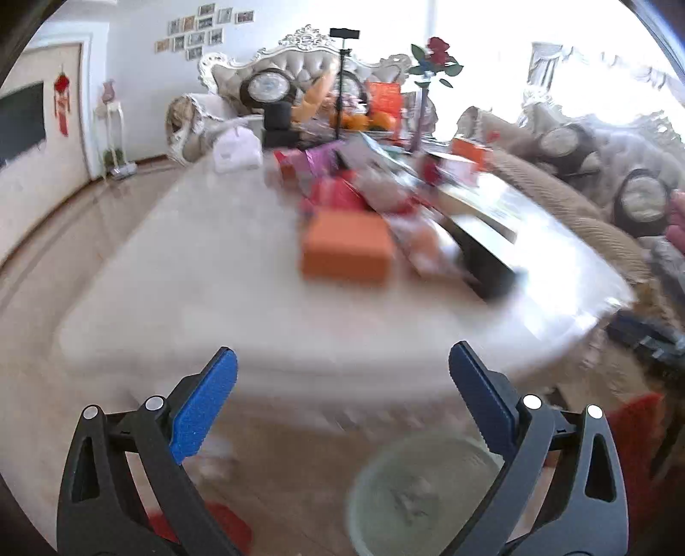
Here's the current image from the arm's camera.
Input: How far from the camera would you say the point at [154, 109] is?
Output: 78.0 inches or so.
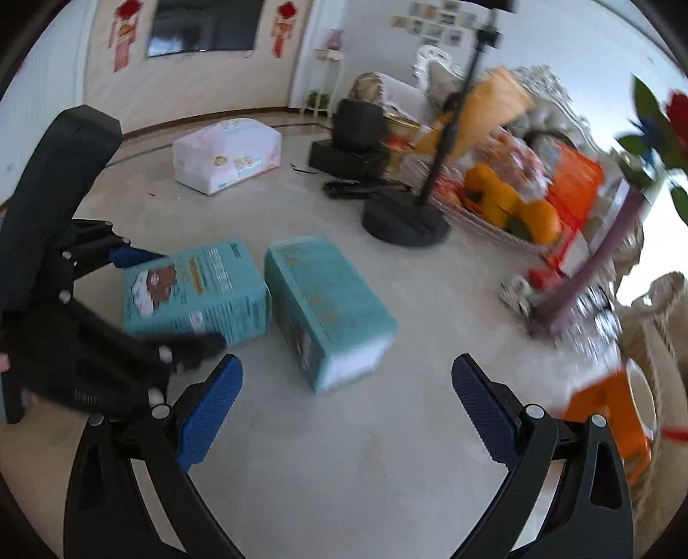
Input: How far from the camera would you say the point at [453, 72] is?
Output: 52.3 inches or so.
